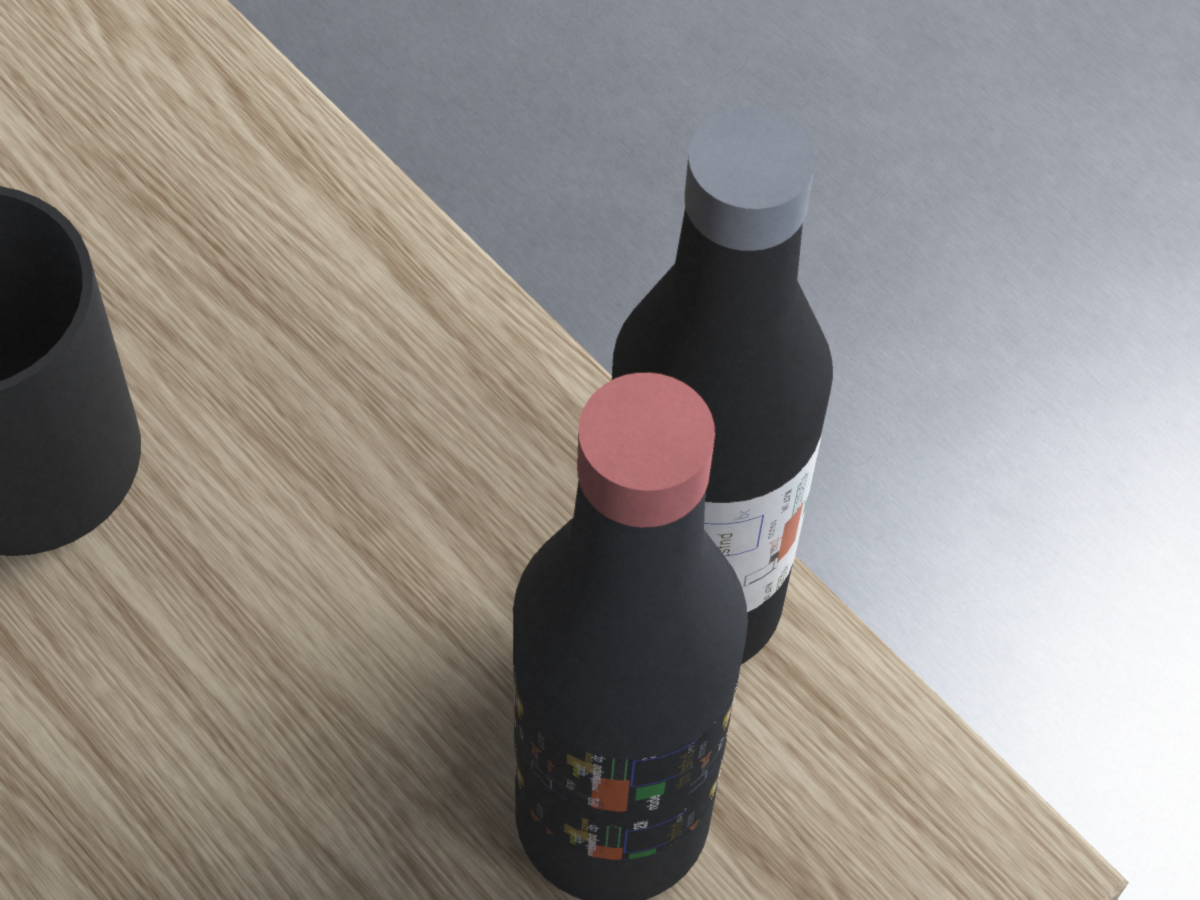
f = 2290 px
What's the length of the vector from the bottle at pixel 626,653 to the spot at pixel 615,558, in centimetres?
I'd say 3.6 cm.
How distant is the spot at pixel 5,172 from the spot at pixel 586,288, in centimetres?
About 87.3 cm, straight-line.
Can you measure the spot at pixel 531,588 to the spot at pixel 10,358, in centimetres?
Roughly 27.9 cm.
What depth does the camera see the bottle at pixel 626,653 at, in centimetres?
Looks like 55.3 cm.
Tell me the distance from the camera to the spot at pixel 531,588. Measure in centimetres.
About 57.2 cm from the camera.
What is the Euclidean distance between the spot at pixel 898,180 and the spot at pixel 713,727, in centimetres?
Approximately 117.5 cm.
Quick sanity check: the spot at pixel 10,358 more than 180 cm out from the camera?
no
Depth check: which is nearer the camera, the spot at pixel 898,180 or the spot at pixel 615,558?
That would be the spot at pixel 615,558.
